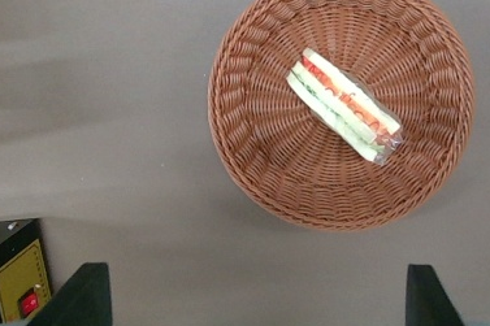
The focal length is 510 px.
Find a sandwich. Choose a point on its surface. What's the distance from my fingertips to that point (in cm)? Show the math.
Where the fingertips would meet: pixel (262, 272), depth ≈ 16.3 cm
Sandwich: pixel (345, 104), depth ≈ 51.2 cm
Forward = object depth - fingertip depth = 51.2 - 16.3 = 34.9 cm
Right of the fingertips ≈ 5.8 cm
Down from the fingertips ≈ -5.9 cm
Distance = sqrt(forward^2 + right^2 + down^2) = sqrt(34.9^2 + 5.8^2 + (-5.9)^2) = 35.9 cm
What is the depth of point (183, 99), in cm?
61.2
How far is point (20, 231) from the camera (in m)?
0.60
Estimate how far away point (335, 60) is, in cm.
58.3
